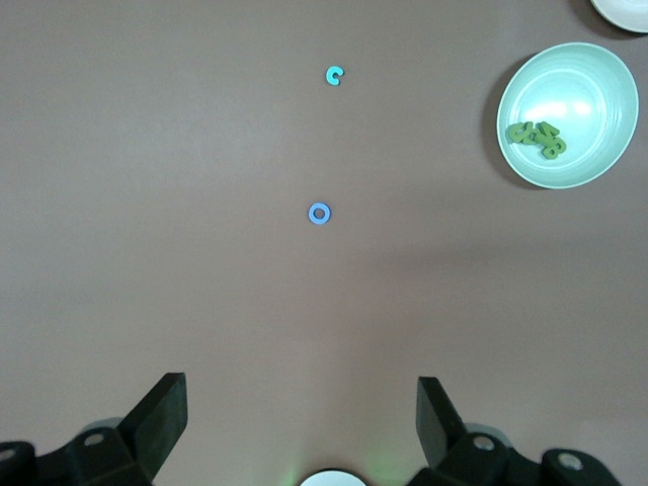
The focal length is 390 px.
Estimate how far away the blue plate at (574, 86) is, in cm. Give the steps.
True size ~ 19.7 cm
Edge pixels: (568, 44), (568, 187)
Size in the image = 187 - 44 = 143 px
Depth = focal length * true size / size in the image = 390 * 19.7 / 143 = 53.7 cm
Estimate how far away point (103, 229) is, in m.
0.63
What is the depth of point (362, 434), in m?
0.70
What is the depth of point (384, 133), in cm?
58.6
